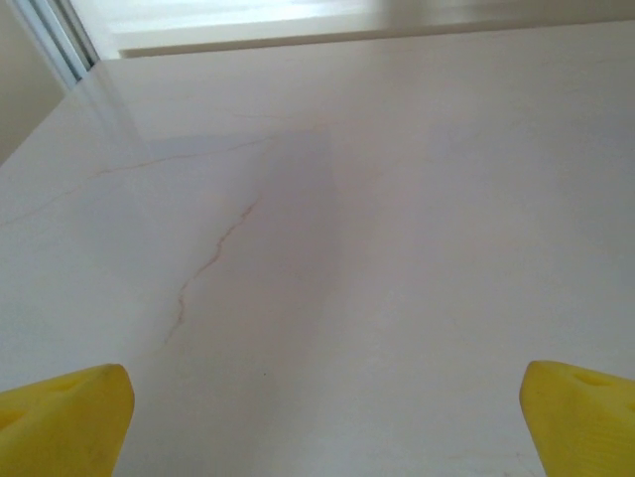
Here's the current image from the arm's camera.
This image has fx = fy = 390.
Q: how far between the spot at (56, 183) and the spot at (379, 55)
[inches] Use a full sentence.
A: As the crow flies, the spot at (56, 183) to the spot at (379, 55) is 11.6 inches.
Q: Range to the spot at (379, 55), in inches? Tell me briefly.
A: The scene depth at the spot at (379, 55) is 14.5 inches.
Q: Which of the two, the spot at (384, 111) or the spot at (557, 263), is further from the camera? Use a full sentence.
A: Ranking the spot at (384, 111) and the spot at (557, 263) by depth, the farther comes out as the spot at (384, 111).
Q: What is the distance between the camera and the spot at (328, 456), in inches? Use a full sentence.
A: From where the picture was taken, the spot at (328, 456) is about 5.8 inches away.
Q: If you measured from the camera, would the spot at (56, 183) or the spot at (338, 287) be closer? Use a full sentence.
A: Of the spot at (338, 287) and the spot at (56, 183), the one nearer the lens is the spot at (338, 287).
